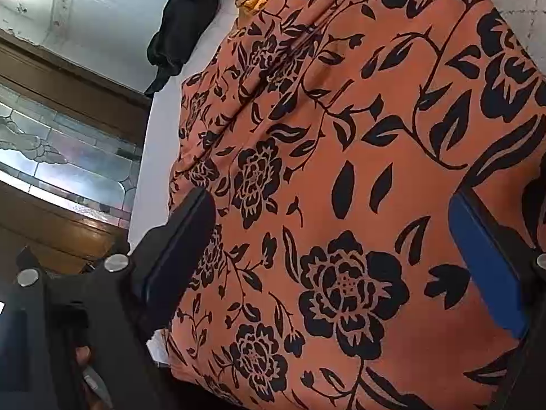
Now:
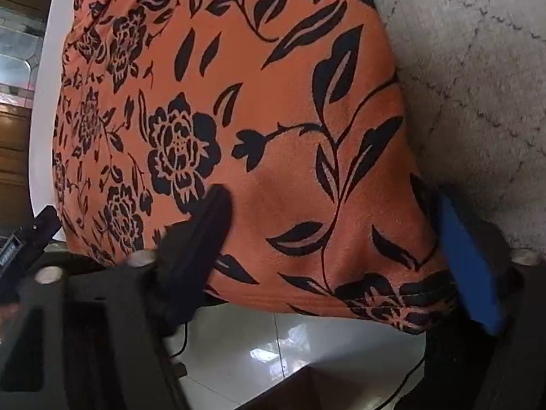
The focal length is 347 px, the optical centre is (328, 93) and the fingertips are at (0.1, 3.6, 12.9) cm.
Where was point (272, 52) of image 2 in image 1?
[462, 180]
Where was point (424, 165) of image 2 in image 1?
out of view
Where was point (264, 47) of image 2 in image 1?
[451, 175]
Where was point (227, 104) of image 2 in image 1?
[413, 240]
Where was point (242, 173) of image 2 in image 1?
[439, 311]
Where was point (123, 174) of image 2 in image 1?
[262, 313]
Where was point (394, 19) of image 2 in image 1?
out of view
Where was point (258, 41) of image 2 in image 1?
[442, 169]
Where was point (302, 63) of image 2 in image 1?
[506, 187]
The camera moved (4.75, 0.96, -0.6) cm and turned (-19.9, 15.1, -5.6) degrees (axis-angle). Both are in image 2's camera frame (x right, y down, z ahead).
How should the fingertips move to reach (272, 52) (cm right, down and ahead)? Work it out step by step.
Match in image 1: (462, 180)
Lens distortion: too large to triangulate
Depth by eye: about 17.0 cm
Right of the camera = (x - centre x) * depth / focal length = (272 - 328) * 17.0 / 347 = -2.7 cm
Down from the camera = (y - centre y) * depth / focal length = (52 - 93) * 17.0 / 347 = -2.0 cm
From the fingertips = (right, down, depth) - fingertips = (-2.7, -2.0, 17.0) - (0.1, 3.6, 12.9) = (-2.8, -5.6, 4.1) cm
Between the fingers? no
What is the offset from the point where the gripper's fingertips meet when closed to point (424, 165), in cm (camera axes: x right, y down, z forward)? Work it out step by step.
Match in image 1: out of view, so can't triangulate
Depth by eye: about 13.2 cm
Right of the camera: about 3.8 cm
Down from the camera: about 2.8 cm
From the fingertips = (right, down, depth) - fingertips = (3.8, 2.8, 13.2) - (0.1, 3.6, 12.9) = (3.7, -0.8, 0.3) cm
Between the fingers? maybe
